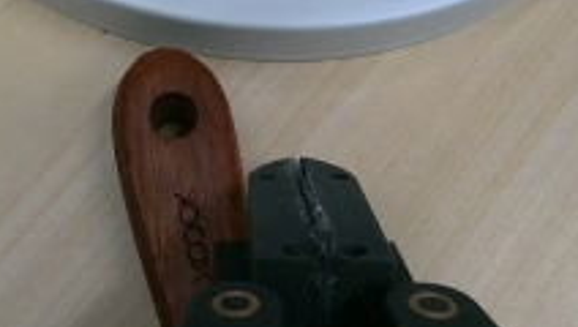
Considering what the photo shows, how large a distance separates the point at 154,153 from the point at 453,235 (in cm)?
6.4

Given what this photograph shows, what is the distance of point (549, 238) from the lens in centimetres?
12.9

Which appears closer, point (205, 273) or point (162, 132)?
point (205, 273)

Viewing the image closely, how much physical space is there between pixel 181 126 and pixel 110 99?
0.70 inches

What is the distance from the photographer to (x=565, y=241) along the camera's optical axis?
12.9 cm

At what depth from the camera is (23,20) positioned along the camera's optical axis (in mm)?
132

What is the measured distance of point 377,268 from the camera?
78 mm

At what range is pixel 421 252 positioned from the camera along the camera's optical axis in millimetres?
125

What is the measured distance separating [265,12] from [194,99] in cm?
2.5

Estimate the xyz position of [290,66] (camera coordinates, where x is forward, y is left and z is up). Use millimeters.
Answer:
(136, 0, 22)

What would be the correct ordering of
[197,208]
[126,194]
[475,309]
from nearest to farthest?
[475,309], [197,208], [126,194]

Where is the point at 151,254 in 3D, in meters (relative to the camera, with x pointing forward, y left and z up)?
(0.098, 0.023, -0.015)

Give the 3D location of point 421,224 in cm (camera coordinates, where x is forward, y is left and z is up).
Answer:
(12.7, -2.7, -1.3)

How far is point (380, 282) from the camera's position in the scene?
0.078 metres

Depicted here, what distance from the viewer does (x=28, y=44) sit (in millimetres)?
130

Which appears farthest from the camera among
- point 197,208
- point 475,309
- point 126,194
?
point 126,194

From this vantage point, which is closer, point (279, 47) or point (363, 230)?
point (363, 230)

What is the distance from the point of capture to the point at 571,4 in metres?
0.151

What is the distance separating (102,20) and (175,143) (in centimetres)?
3.8

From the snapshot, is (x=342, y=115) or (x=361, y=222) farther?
(x=342, y=115)

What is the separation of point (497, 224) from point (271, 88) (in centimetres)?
5.7

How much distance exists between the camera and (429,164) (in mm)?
132

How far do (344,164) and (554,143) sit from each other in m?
0.048
